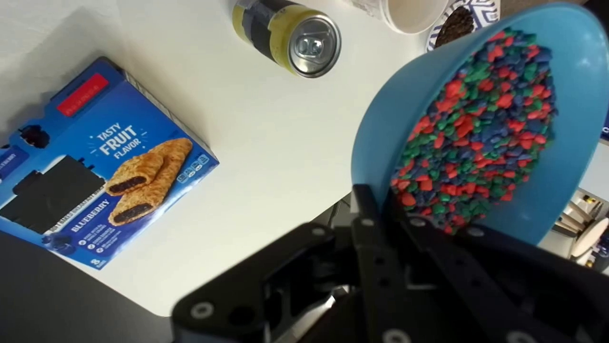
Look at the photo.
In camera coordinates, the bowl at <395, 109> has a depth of 15 centimetres.
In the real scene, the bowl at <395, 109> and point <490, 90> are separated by 7 centimetres, point to point.
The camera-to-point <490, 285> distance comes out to 9 centimetres.
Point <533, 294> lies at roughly 10 centimetres from the camera.
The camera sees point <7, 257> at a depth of 41 centimetres.
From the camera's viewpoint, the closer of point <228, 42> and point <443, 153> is point <443, 153>.
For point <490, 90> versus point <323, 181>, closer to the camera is point <490, 90>.
